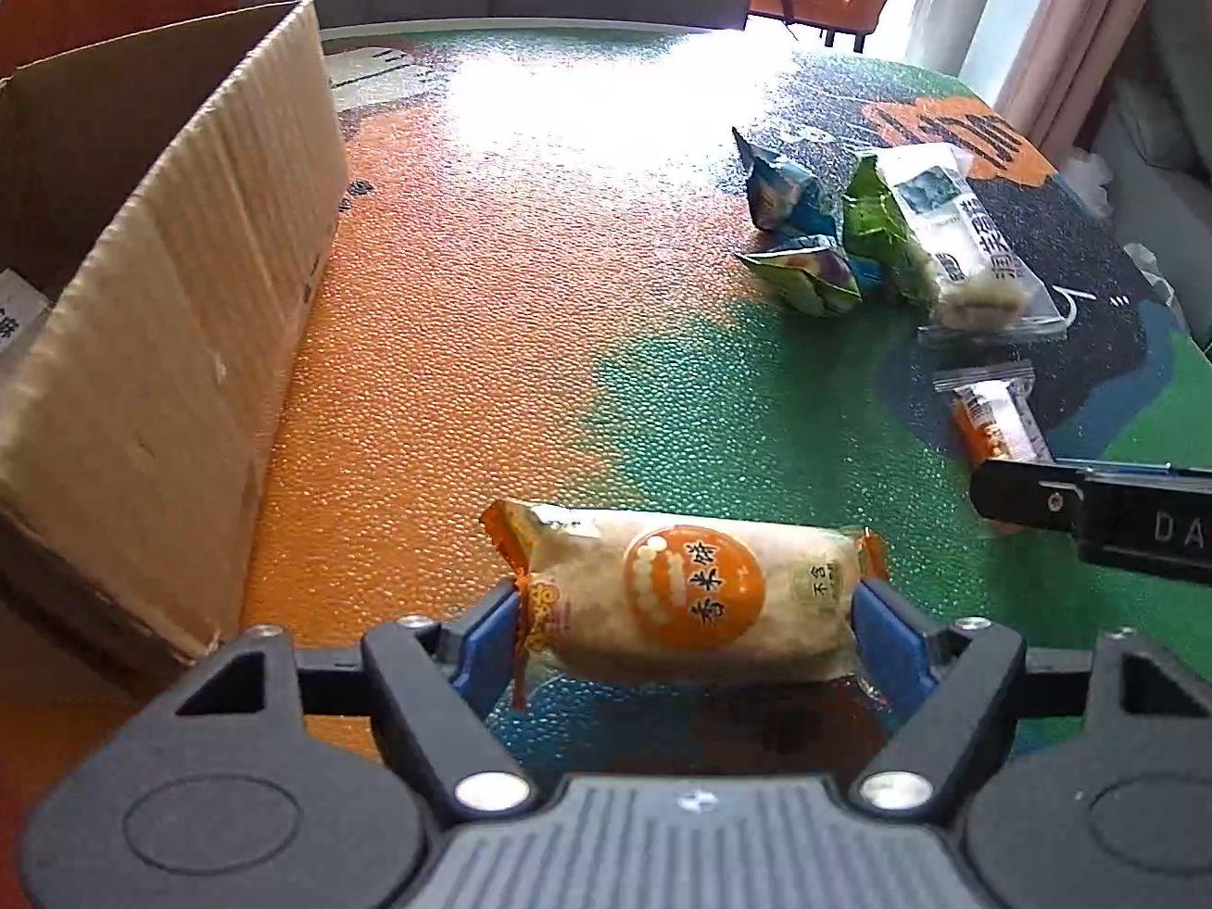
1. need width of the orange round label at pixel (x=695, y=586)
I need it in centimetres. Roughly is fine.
Roughly 3 centimetres
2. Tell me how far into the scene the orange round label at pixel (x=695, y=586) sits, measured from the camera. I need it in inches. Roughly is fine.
Roughly 5 inches
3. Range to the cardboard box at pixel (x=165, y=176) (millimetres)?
Roughly 102 millimetres
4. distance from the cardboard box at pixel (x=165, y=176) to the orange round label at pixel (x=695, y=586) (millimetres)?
Roughly 139 millimetres
